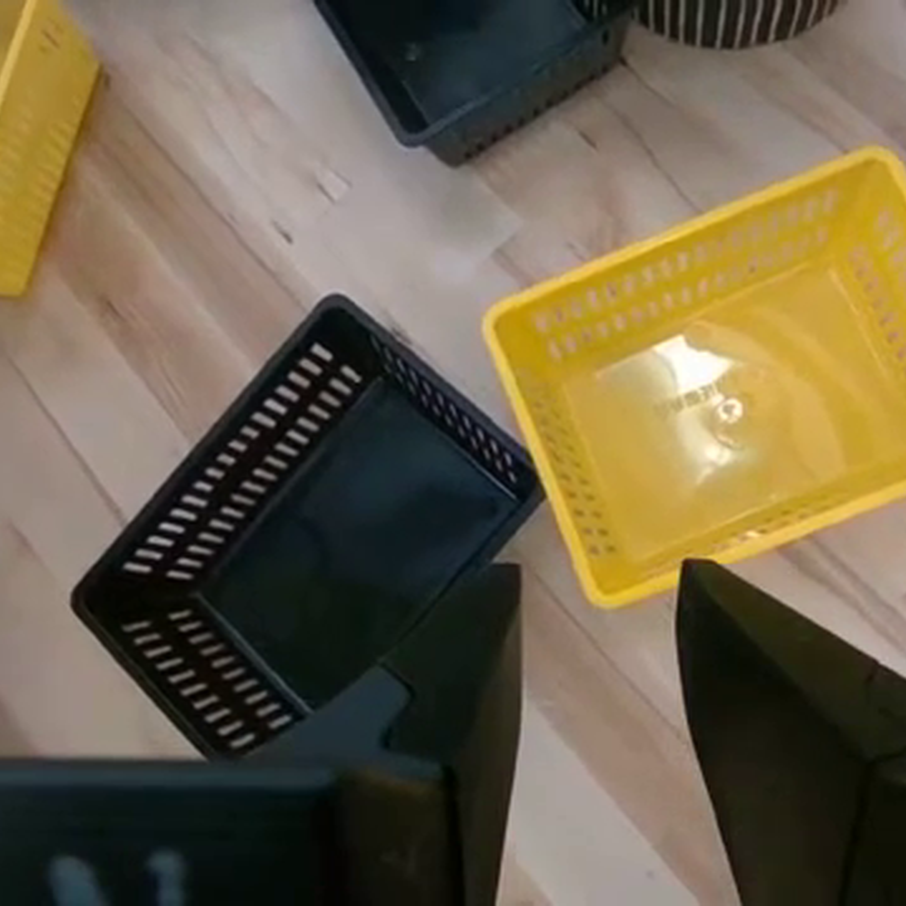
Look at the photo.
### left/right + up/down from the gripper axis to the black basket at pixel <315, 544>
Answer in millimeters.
Left 101 mm / down 100 mm.

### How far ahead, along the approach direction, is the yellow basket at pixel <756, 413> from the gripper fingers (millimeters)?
About 216 mm.

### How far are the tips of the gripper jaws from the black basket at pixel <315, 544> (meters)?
About 0.259 m.

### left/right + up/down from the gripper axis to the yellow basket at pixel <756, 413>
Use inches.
Right 3.2 in / down 1.7 in.

